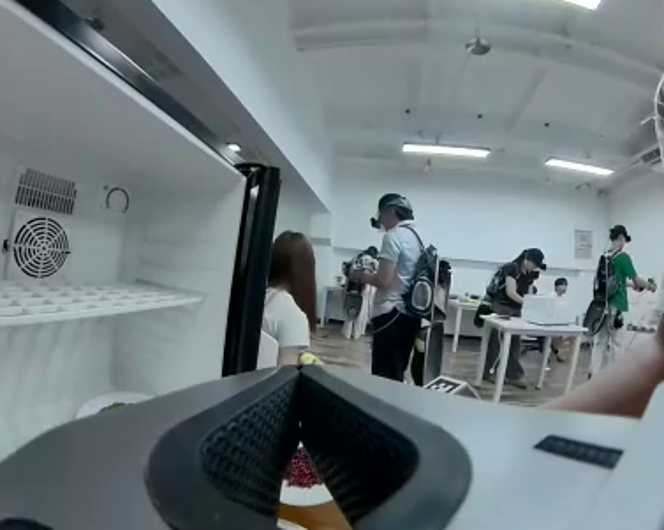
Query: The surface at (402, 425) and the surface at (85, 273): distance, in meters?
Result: Around 0.460 m.
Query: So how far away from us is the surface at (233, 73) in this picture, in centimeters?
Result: Around 143.4 cm.
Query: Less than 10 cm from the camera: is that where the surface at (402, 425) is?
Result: Yes.
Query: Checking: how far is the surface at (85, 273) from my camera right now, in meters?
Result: Around 0.308 m.
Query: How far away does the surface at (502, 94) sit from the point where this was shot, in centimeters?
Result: Around 278.7 cm.
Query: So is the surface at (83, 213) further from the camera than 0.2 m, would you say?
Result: Yes.
